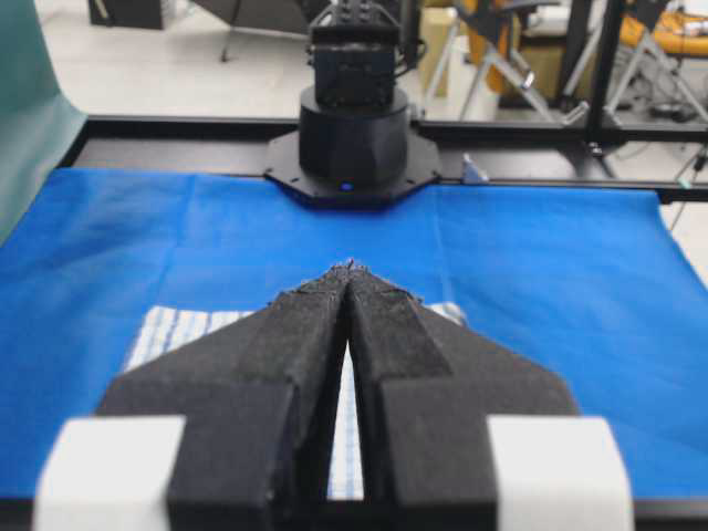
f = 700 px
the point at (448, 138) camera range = 88.1 cm
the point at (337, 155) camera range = 72.6 cm
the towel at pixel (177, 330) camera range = 14.5 cm
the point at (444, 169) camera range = 80.2 cm
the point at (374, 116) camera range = 70.3 cm
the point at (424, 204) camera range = 73.8 cm
